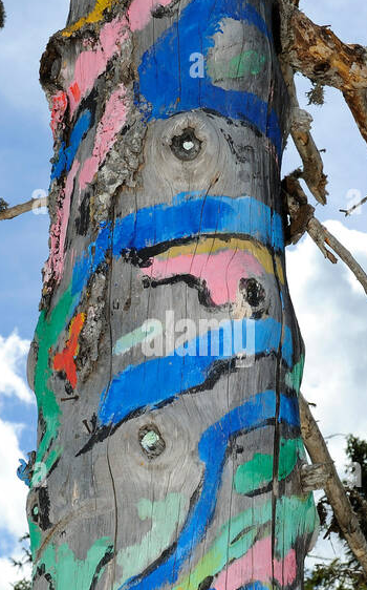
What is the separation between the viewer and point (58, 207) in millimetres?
2176

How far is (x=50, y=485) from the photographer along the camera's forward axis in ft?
6.16

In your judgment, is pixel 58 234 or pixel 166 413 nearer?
pixel 166 413

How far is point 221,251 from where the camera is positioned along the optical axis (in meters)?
1.98

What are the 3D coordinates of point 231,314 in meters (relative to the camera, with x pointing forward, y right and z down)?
(1.93, 0.09, 0.04)

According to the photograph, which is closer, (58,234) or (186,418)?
(186,418)

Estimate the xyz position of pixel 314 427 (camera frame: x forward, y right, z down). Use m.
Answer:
(2.88, 0.36, 0.36)

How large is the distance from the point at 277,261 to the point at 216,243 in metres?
0.17

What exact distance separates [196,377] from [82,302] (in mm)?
269

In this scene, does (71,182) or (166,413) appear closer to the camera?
(166,413)

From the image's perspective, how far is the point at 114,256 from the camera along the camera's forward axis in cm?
198

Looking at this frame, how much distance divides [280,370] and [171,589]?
489 mm

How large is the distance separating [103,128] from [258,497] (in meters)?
0.78

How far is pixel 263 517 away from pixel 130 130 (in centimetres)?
78

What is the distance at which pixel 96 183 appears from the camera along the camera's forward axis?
2041mm

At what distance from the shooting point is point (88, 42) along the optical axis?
2.22m

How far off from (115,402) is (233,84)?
0.73 meters

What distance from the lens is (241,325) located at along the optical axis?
76.0 inches

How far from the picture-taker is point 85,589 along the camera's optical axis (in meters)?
1.72

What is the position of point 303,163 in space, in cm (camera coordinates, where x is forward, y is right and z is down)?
(302, 34, -37)

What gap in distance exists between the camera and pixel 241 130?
83.7 inches
